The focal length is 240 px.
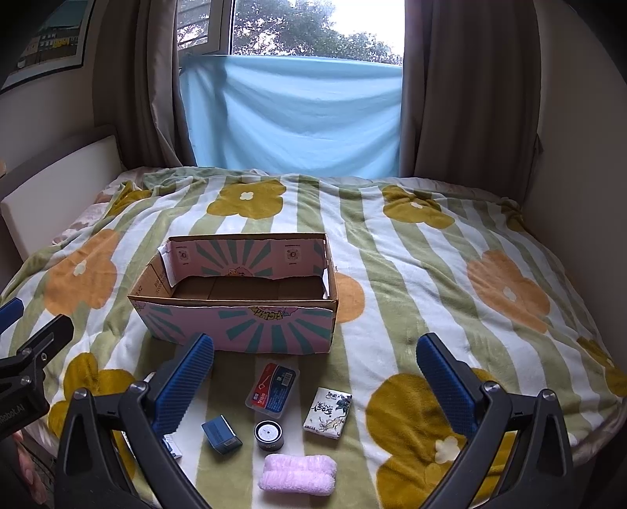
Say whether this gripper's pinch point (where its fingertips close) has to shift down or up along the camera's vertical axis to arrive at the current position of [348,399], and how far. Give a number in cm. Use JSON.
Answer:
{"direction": "down", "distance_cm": 13.2}

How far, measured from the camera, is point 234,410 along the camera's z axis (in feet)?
0.92

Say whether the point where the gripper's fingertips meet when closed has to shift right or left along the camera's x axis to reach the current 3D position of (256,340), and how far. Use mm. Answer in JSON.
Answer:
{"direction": "left", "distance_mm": 81}

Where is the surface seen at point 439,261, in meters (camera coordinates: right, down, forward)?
(0.290, -0.012, 0.502)

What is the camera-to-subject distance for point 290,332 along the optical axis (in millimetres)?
313

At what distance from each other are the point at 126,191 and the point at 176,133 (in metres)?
0.44

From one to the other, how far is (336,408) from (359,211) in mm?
585

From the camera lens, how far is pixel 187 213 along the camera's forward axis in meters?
0.63

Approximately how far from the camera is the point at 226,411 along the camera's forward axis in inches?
10.92

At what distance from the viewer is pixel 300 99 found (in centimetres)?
91.6

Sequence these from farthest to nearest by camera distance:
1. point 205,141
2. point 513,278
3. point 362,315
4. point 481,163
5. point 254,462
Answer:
point 205,141 > point 481,163 > point 513,278 > point 362,315 > point 254,462

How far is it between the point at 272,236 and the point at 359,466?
1.241ft

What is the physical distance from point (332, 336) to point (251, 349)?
127 millimetres

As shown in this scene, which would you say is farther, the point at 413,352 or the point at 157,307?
the point at 413,352

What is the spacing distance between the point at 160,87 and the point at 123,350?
1.02m

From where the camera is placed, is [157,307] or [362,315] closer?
[157,307]

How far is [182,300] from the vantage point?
282mm

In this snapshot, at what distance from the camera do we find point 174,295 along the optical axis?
414 mm

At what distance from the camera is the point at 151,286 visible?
34.7 centimetres

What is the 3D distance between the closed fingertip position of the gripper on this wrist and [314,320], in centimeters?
17.7

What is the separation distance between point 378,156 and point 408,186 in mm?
317

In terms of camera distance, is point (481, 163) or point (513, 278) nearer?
point (513, 278)

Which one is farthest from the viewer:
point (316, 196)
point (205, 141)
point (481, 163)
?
point (205, 141)

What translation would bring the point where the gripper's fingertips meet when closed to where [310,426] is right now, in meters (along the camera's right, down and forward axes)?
(-0.005, 0.159, 0.118)

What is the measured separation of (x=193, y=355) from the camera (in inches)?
3.52

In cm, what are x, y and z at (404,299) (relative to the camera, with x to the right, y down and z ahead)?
(16.6, 5.9, 41.7)

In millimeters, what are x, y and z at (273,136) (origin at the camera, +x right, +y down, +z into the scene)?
(-194, -632, 1033)
